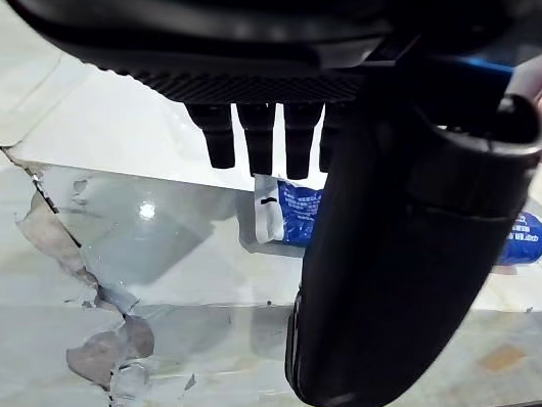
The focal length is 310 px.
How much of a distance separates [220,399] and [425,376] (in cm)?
12.8

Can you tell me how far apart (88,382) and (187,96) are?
0.129 metres

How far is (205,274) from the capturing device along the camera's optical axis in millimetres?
132

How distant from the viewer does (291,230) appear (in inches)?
5.87

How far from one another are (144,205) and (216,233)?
37mm

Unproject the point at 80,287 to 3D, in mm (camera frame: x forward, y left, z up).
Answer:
(116, 66, -29)

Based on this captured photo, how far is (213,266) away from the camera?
0.446 ft

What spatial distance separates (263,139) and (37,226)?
0.095 meters

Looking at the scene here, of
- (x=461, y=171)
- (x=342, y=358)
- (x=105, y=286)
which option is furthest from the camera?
(x=105, y=286)

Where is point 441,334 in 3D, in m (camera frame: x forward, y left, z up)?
(0.057, -0.033, -0.025)

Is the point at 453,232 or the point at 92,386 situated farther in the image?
the point at 92,386

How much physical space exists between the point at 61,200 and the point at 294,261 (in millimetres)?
105

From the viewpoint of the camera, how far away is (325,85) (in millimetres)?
66

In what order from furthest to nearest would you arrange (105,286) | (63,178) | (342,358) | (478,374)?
(478,374), (63,178), (105,286), (342,358)

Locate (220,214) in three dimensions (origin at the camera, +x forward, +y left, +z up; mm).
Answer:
(162, 25, -6)

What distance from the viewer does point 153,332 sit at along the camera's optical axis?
126 millimetres

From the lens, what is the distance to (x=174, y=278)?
0.417ft

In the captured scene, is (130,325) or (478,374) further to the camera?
(478,374)

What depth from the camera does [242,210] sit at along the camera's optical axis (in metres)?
0.169

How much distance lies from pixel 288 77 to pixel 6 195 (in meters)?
0.141

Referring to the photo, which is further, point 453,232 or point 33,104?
point 33,104

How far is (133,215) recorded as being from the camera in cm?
14.9

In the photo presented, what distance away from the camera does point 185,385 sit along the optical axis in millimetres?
151
